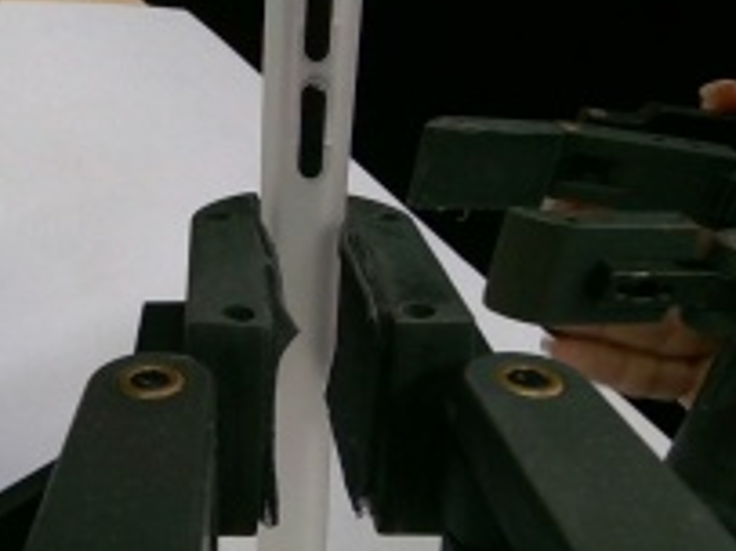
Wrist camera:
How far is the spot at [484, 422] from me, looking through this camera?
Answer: Around 73 millimetres.
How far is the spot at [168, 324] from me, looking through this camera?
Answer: Around 97 millimetres.
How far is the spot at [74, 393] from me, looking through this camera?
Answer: Around 291 millimetres.
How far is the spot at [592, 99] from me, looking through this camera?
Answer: Around 909 millimetres.
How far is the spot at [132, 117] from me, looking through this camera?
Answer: Around 455 millimetres.
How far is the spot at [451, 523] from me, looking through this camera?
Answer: Around 86 millimetres.
